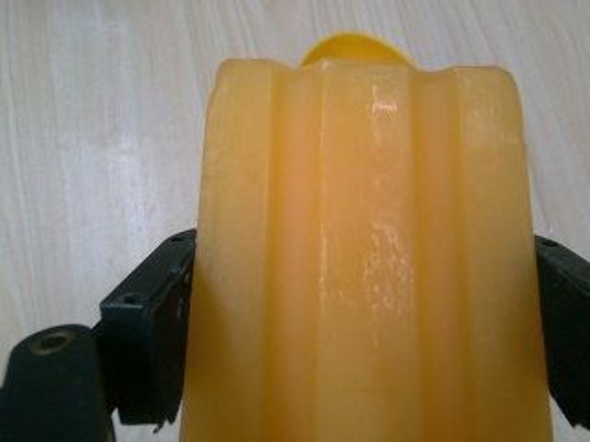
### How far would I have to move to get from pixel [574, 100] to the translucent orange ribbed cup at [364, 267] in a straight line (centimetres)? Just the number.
24.8

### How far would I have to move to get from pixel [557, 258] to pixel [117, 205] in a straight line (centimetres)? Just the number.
21.6

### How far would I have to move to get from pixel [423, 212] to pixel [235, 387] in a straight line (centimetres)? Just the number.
4.9

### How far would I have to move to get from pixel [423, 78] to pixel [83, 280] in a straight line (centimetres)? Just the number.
20.5

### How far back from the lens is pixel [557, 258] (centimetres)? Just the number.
7.4

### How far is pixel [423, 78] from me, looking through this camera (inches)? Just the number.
3.3

